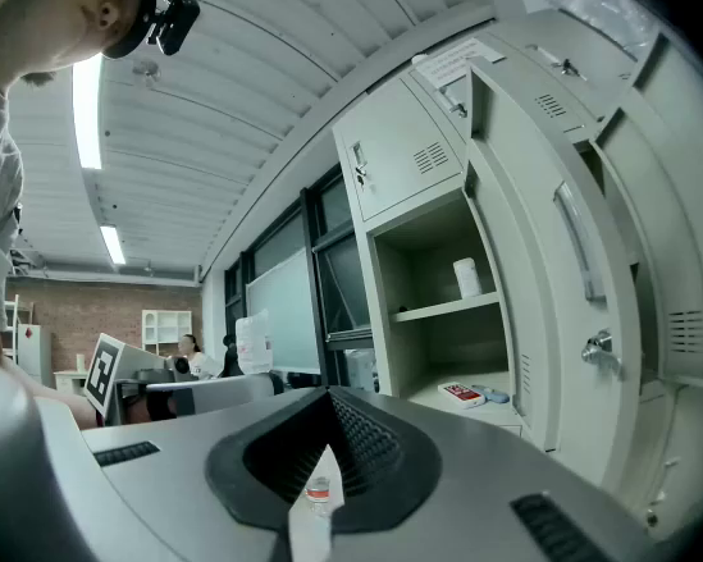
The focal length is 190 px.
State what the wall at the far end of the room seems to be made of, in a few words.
Reddish-brown brick
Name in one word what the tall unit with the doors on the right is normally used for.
Storage
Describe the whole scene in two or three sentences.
A wide-angle view shows an indoor workspace with a white ribbed ceiling, long strip lights and dark-framed windows. On the right, pale metal cabinets stand with some doors open, and a white cylindrical item sits on a shelf above a few small items. Part of a person is visible at the left edge, other people are in the background, and a grey device with a dark recess fills the foreground.
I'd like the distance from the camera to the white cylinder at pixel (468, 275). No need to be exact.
37 cm
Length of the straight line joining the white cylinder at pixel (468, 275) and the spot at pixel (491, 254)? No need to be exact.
8 cm
